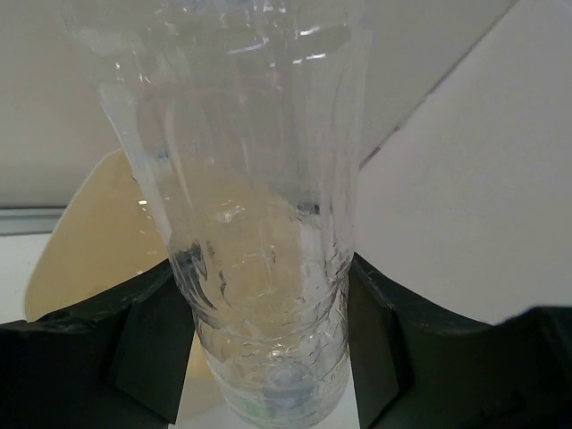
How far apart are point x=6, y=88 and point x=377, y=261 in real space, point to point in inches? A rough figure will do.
26in
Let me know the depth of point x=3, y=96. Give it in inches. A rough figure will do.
14in
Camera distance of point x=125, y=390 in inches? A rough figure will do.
3in
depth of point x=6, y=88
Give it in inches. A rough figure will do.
14in
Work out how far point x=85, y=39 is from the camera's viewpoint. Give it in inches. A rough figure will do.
13in
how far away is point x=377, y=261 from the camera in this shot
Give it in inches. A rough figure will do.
29in
